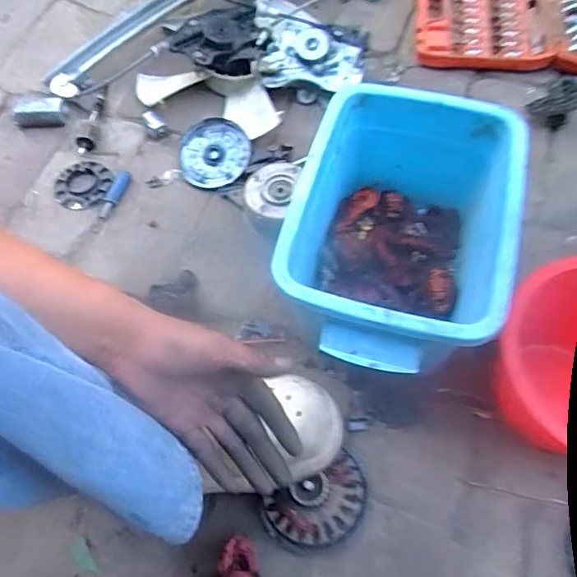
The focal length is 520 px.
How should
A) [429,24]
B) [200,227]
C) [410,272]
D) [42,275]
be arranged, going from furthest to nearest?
[429,24]
[200,227]
[410,272]
[42,275]

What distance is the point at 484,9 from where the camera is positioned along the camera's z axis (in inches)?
30.29

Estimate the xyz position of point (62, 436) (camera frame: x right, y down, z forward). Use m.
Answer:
(-0.109, 0.072, 0.252)

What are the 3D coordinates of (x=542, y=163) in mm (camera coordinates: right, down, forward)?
(325, -159, 665)

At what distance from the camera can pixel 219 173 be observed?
69.4 cm

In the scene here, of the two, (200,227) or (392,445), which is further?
(200,227)

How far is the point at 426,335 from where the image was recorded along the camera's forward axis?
1.346 ft

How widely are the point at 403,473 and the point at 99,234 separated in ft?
1.52

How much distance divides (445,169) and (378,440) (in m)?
0.30

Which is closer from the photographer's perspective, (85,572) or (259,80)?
(85,572)

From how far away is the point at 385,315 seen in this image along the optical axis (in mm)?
413

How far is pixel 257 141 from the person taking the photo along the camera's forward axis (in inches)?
27.57

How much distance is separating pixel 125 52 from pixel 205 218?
1.037ft

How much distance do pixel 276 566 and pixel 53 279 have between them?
32.9 centimetres

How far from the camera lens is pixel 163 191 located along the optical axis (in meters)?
0.69

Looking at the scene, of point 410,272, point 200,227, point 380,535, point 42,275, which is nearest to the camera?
point 42,275

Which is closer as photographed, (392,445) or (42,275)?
(42,275)

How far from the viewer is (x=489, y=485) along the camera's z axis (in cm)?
50.6

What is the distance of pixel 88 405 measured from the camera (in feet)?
0.93

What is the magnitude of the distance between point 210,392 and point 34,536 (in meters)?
0.27

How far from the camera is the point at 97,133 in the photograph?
28.87 inches

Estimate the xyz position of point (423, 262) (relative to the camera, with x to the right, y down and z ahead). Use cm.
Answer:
(15.0, -2.9, 57.8)

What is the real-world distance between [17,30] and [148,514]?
86.9 centimetres
